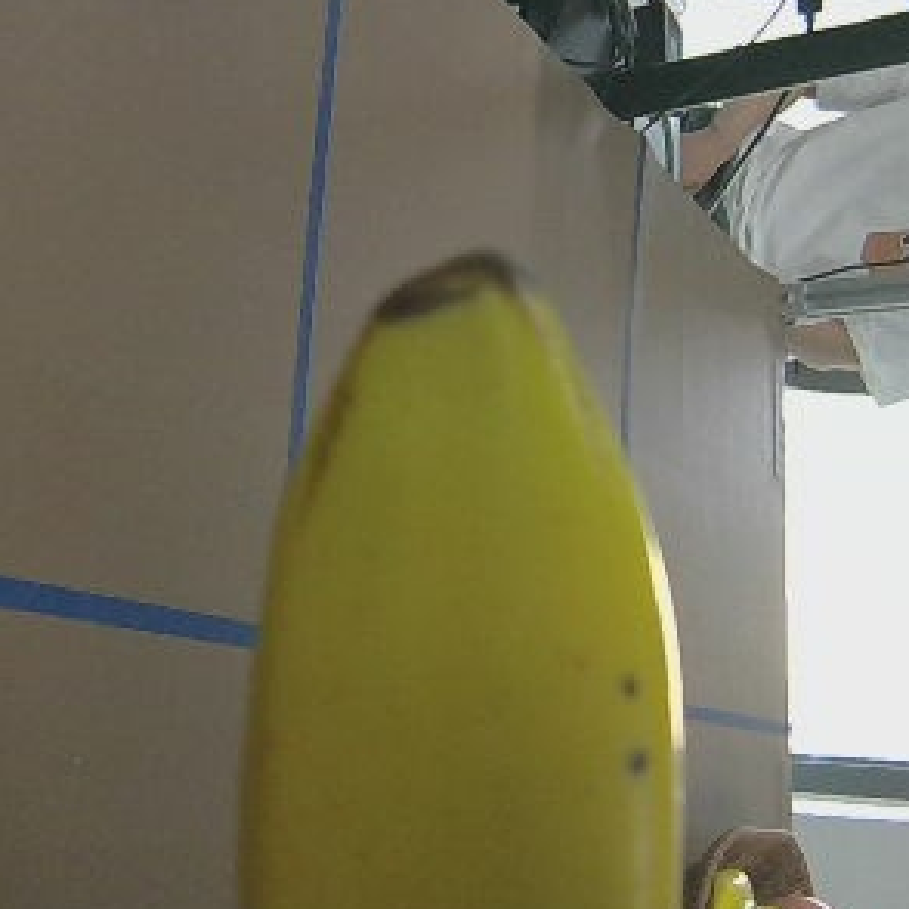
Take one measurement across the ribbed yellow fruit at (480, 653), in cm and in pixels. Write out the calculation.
Actual size ≈ 3.5 cm
Edge pixels: (258, 653), (675, 653)
Size in the image = 675 − 258 = 417 px
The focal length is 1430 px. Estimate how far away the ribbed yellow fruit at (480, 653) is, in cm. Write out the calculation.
Depth = focal length × actual size / size in the image = 1430 × 3.5 / 417 = 12.0 cm
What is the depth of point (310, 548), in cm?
12.4
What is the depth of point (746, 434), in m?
1.209
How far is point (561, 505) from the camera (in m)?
0.122
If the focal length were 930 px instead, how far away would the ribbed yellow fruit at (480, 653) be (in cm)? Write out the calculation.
Depth = focal length × actual size / size in the image = 930 × 3.5 / 417 = 7.8 cm
